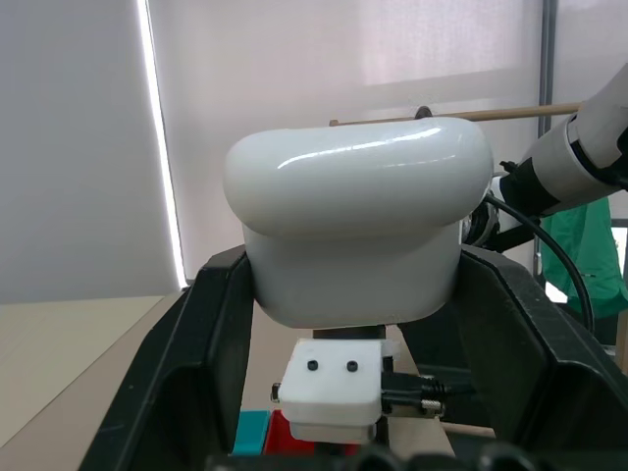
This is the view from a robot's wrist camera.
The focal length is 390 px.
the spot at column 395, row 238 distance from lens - 9 centimeters
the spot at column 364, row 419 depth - 18 centimeters
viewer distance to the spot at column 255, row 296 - 10 centimeters
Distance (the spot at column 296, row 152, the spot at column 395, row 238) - 3 centimeters
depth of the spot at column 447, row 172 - 7 centimeters
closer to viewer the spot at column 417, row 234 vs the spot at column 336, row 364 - the spot at column 417, row 234
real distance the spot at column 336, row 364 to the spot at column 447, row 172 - 14 centimeters
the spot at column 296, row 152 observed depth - 8 centimeters
